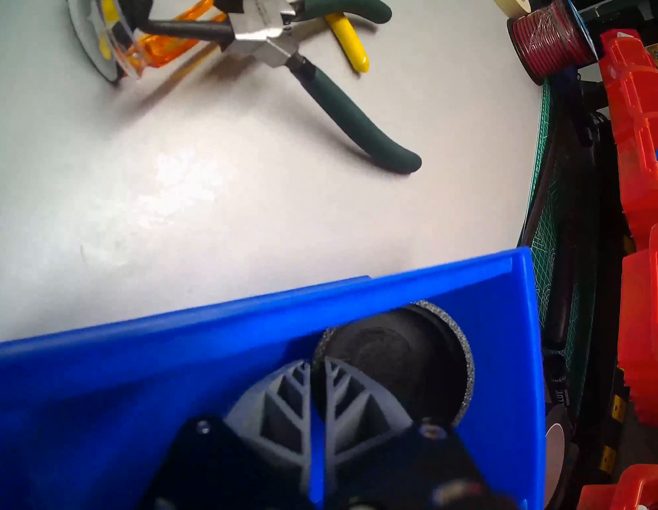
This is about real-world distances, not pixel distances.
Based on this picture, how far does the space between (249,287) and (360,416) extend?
6.5 centimetres

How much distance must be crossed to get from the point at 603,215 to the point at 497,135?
0.342 m

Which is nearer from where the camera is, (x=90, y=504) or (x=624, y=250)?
(x=90, y=504)

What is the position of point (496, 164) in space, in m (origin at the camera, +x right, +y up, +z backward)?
(0.144, 0.078, -0.270)

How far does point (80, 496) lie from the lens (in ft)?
0.264

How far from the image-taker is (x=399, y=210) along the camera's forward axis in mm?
184

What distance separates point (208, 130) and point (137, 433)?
0.115 meters

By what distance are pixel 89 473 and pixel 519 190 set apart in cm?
35.5

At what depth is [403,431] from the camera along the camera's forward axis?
0.239ft

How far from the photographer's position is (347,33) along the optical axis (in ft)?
0.552

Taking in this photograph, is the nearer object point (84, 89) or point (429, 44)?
point (84, 89)

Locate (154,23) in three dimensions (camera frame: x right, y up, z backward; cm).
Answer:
(-5.0, 6.8, -8.2)

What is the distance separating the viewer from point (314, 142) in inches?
6.09

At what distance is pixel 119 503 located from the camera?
0.088m

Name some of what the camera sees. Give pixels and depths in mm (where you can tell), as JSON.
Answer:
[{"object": "safety glasses", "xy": [106, 34]}, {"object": "yellow-handled cutters", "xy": [344, 30], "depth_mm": 168}, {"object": "green-handled pliers", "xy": [311, 75], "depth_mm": 129}, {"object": "storage box", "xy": [129, 386]}]

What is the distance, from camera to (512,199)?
279 mm

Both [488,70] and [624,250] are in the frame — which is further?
[624,250]

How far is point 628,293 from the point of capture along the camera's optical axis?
18.4 cm
